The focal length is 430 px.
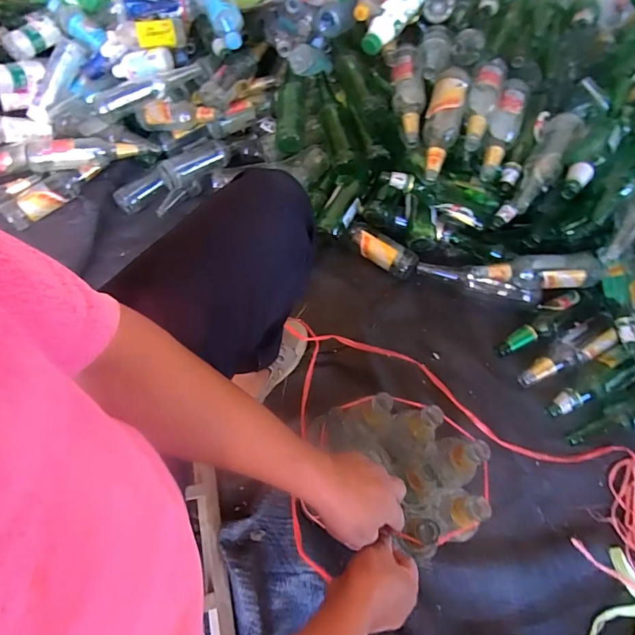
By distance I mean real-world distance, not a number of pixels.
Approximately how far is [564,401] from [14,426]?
2.861 ft

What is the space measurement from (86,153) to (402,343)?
85.6 cm

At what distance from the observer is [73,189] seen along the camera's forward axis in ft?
3.310

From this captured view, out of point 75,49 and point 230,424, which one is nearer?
point 230,424

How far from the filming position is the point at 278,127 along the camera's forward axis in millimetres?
936

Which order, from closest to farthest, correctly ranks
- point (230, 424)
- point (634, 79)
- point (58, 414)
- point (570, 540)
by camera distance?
point (58, 414), point (230, 424), point (570, 540), point (634, 79)

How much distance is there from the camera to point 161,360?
36.3cm

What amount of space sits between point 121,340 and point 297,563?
0.549 m

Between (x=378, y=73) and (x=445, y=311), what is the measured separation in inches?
23.40

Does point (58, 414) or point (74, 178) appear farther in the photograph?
point (74, 178)

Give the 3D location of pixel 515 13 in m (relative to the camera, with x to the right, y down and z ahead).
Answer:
(0.442, -0.682, 0.901)

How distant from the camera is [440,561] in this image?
0.755 metres

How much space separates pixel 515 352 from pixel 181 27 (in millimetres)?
1071

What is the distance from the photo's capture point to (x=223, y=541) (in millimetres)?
740

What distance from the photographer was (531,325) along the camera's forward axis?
0.905 m

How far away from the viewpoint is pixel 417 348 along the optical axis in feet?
2.993

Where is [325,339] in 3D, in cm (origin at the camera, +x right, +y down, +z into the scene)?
(1.5, 3.7, 87.1)

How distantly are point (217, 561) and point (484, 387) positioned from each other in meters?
0.570

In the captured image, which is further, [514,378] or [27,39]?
[27,39]

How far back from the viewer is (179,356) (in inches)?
14.99

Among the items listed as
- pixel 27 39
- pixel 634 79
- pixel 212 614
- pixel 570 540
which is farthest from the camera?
pixel 27 39

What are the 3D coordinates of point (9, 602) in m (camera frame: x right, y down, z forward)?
(-0.142, 0.129, 0.212)

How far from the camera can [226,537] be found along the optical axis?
0.741 metres
